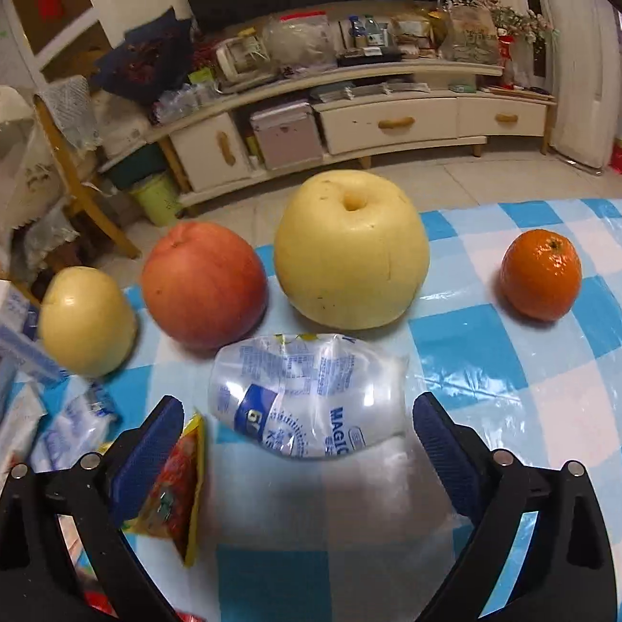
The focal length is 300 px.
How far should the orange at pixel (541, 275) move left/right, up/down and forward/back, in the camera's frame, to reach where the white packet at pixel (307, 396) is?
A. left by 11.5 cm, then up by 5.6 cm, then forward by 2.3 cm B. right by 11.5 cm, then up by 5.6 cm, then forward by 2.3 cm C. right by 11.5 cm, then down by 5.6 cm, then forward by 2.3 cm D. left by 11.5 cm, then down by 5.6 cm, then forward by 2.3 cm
D. left by 11.5 cm, then down by 5.6 cm, then forward by 2.3 cm
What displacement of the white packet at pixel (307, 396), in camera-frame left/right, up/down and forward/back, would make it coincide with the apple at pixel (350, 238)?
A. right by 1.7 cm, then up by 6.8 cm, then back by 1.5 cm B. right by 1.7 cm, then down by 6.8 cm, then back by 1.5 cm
A. right by 1.7 cm, then up by 6.8 cm, then back by 1.5 cm
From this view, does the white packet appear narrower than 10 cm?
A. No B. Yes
B. Yes
